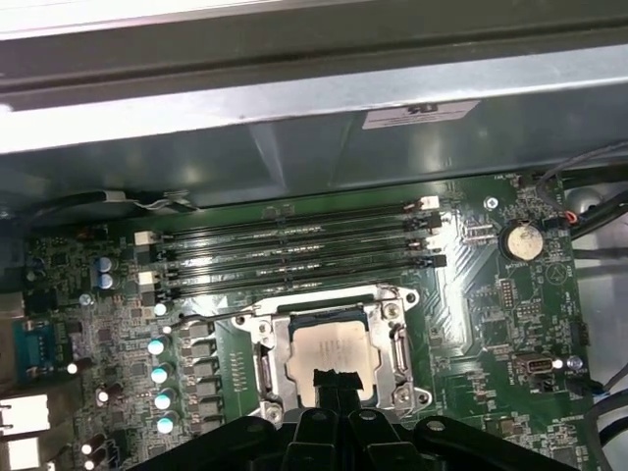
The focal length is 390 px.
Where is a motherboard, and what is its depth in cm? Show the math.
Location: (190, 323)
Endpoints: (16, 359), (582, 319)
Apparent span = sqrt((582 - 16)^2 + (359 - 319)^2) = 567 px
True span ≈ 31.0 cm
Depth = focal length * true span / apparent span = 390 * 31.0 / 567 = 21.3 cm
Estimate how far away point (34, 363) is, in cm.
20.2
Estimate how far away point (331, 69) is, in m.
0.07
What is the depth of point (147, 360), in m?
0.21
